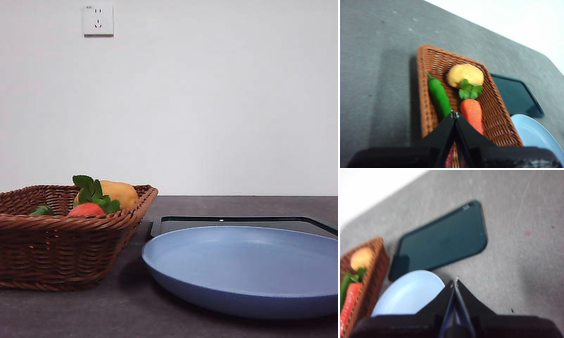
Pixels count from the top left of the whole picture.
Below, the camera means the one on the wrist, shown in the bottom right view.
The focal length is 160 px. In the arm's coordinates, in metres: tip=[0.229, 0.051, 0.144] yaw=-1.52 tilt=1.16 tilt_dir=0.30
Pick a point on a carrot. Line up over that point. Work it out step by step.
Carrot: at (351, 294)
Spot straight below the gripper: (505, 335)
Gap right in the image ≈ -0.321 m
Gap up in the image ≈ 0.113 m
Image right, in the arm's axes = (cos(yaw), sin(yaw)) = (cos(-1.52), sin(-1.52)) = (0.051, -0.999)
Image up, in the arm's axes = (-sin(yaw), cos(yaw)) = (0.999, 0.051)
Move = gap right × image right + gap up × image up = -0.321 × (0.051, -0.999) + 0.113 × (0.999, 0.051) = (0.097, 0.326) m
Target = tip + move = (0.229, 0.051) + (0.097, 0.326) = (0.326, 0.377) m
Distance to move = √(0.097² + 0.326²) = 0.340 m
Lined up before moving (within 0.02 m)? 0.340 ≥ 0.02, so no
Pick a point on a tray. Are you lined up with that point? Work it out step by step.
Tray: at (441, 245)
Spot straight below the gripper: (505, 335)
Gap right in the image ≈ -0.101 m
Gap up in the image ≈ 0.199 m
Image right, in the arm's axes = (cos(yaw), sin(yaw)) = (cos(-1.52), sin(-1.52)) = (0.051, -0.999)
Image up, in the arm's axes = (-sin(yaw), cos(yaw)) = (0.999, 0.051)
Move = gap right × image right + gap up × image up = -0.101 × (0.051, -0.999) + 0.199 × (0.999, 0.051) = (0.194, 0.111) m
Target = tip + move = (0.229, 0.051) + (0.194, 0.111) = (0.423, 0.162) m
Distance to move = √(0.194² + 0.111²) = 0.224 m
Lined up (within 0.02 m)? 0.224 ≥ 0.02, so no
